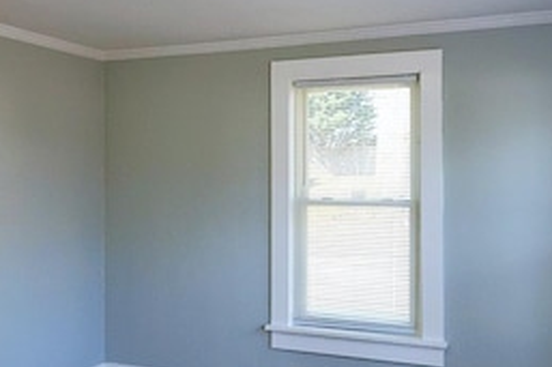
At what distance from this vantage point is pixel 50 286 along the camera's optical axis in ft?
13.0

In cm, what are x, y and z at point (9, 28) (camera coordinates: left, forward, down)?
(159, 361, -92)

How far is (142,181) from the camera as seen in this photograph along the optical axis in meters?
4.33

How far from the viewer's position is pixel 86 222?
4.28 metres

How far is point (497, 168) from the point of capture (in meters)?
3.51

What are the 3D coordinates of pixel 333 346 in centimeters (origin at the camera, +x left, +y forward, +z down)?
(-35, 385, 101)

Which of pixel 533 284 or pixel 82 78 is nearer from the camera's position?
pixel 533 284

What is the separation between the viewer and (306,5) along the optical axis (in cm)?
323

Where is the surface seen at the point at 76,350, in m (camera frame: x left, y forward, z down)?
(1.37, 4.18, 1.14)

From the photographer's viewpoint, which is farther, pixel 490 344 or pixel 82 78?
pixel 82 78

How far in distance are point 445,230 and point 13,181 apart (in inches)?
102

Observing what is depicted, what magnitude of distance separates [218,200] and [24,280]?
51.6 inches

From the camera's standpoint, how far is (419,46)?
365cm

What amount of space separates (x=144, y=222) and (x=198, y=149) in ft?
2.16

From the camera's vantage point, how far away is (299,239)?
13.1 feet

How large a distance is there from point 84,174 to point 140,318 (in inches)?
42.7

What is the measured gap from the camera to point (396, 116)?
12.4 feet

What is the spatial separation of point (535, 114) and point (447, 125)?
0.47 m

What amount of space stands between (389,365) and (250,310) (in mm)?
947

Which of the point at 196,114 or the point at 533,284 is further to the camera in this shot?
the point at 196,114

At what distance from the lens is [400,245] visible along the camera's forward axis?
3.76 m
